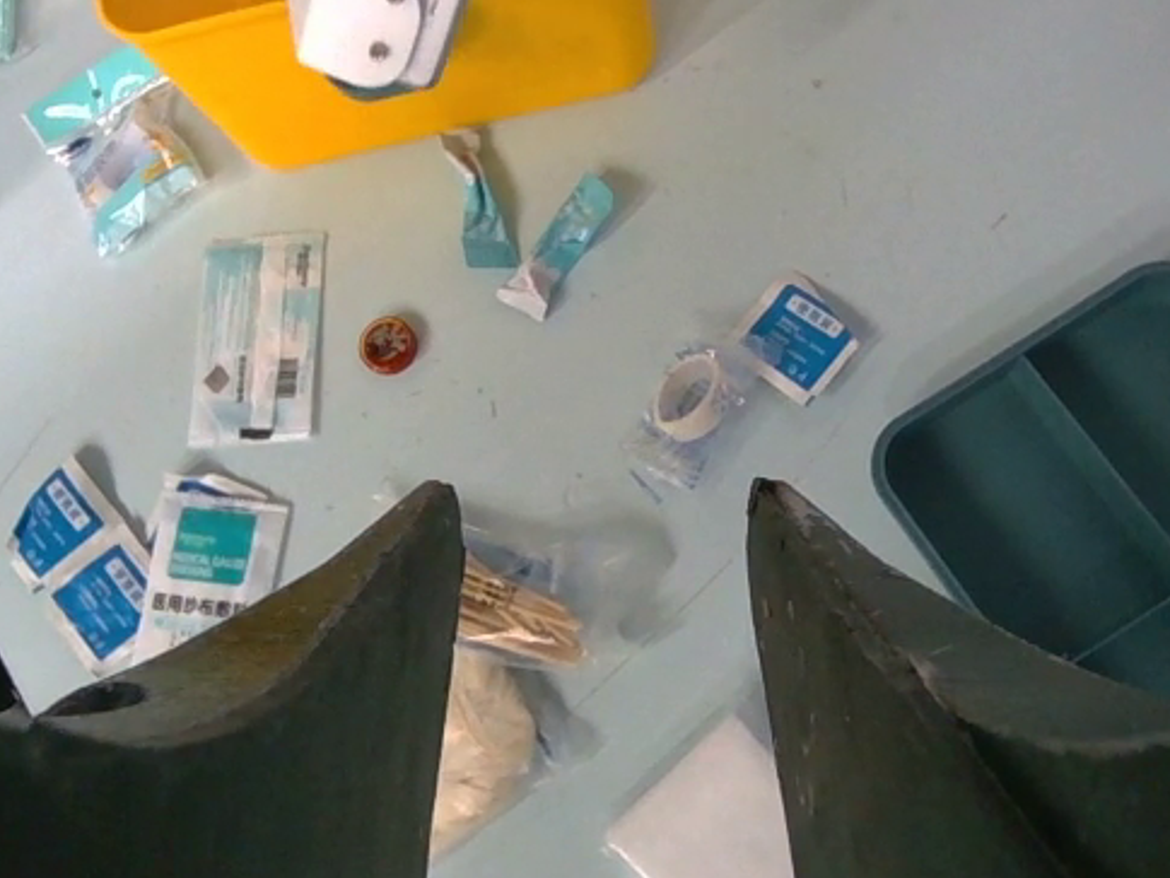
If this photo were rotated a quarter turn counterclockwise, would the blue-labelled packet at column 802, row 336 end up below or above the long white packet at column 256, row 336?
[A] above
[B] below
[A]
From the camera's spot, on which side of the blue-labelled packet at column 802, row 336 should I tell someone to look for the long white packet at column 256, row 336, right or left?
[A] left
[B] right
[A]
